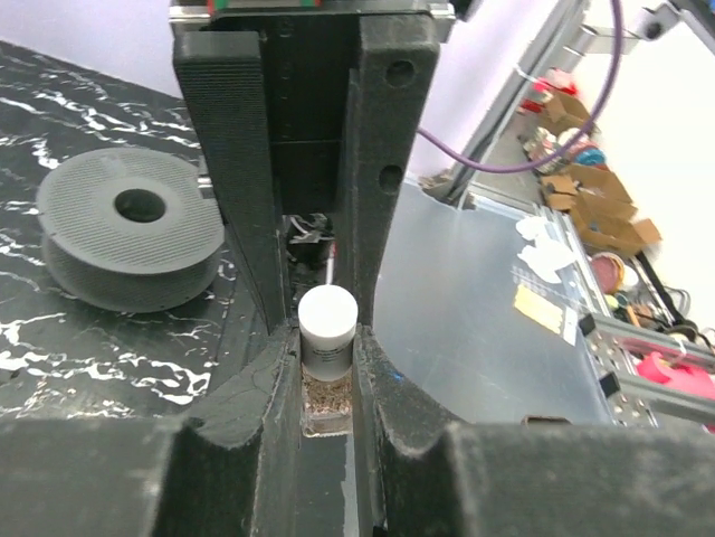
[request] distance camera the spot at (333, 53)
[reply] 13.6cm
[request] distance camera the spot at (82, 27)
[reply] 71.4cm
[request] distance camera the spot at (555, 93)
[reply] 340.1cm
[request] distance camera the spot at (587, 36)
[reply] 69.9cm
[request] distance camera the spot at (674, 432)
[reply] 3.5cm
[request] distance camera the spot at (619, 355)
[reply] 76.9cm
